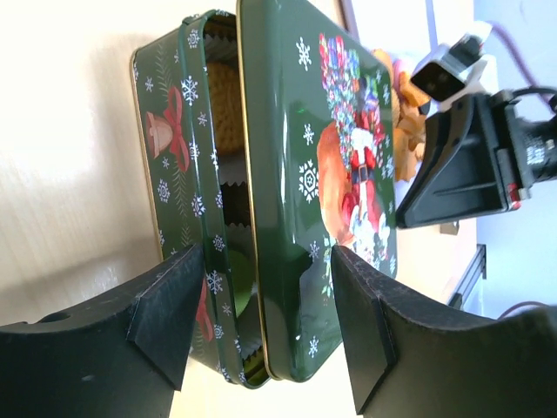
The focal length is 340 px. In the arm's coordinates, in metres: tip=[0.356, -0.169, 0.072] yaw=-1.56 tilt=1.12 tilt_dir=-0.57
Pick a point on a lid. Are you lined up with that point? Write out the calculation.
Lid: at (318, 115)
Spot straight below the gripper: (267, 251)
Gap right in the image ≈ 0.017 m
Gap up in the image ≈ 0.060 m
Image right, in the arm's axes = (cos(yaw), sin(yaw)) = (cos(-1.56), sin(-1.56)) = (0.011, -1.000)
Image up, in the arm's axes = (-sin(yaw), cos(yaw)) = (1.000, 0.011)
Move = gap right × image right + gap up × image up = 0.017 × (0.011, -1.000) + 0.060 × (1.000, 0.011) = (0.060, -0.016) m
Target = tip + move = (0.356, -0.169) + (0.060, -0.016) = (0.416, -0.185) m
Distance to move = √(0.060² + (-0.016)²) = 0.062 m
Lined up (within 0.02 m)? 0.062 ≥ 0.02, so no
